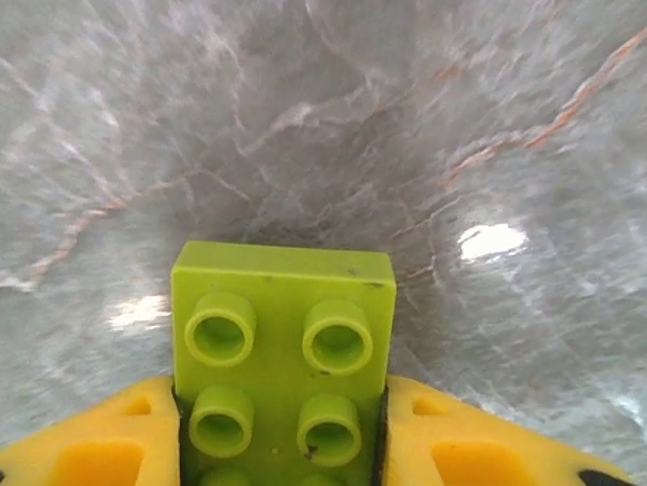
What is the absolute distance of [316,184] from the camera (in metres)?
0.097

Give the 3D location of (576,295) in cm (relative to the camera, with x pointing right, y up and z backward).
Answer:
(4.6, -0.9, -10.4)

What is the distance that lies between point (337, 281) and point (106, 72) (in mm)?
53

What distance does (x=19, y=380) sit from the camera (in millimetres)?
112

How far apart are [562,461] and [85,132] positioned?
8.7 centimetres

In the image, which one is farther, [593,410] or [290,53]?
[593,410]

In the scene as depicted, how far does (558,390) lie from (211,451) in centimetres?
6.8

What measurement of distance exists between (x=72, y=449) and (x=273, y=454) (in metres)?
0.032

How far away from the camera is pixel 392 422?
0.078 m

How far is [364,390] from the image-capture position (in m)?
0.086

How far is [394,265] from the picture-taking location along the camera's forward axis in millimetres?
103

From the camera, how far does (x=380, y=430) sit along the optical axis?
0.084 metres

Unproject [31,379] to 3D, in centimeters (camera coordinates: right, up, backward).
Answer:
(-6.0, -2.8, -11.1)

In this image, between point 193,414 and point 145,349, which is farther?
point 145,349

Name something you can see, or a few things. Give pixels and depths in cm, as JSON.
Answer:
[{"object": "yellow-green brick", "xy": [282, 340], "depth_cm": 8.4}, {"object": "green brick", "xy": [282, 404], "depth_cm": 8.7}]

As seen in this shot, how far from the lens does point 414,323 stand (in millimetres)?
107

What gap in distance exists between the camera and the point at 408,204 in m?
0.098

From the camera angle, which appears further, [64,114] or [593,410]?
[593,410]
